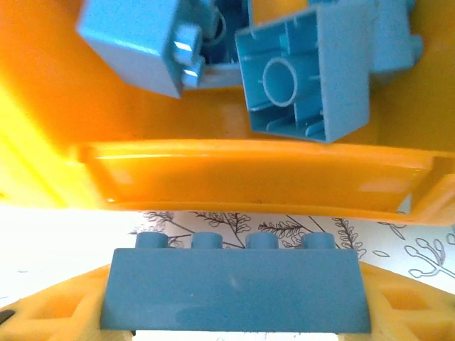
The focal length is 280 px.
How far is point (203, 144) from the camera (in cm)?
7.2
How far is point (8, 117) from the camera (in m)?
0.060
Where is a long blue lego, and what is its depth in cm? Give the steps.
Location: (234, 288)
Edge pixels: (108, 280), (363, 283)
Span in the image = √((363 − 108)² + (283 − 280)²) = 255 px
Real span ≈ 6.1 cm
Depth = focal length × real span / span in the image = 280 × 6.1 / 255 = 6.7 cm
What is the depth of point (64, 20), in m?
0.072
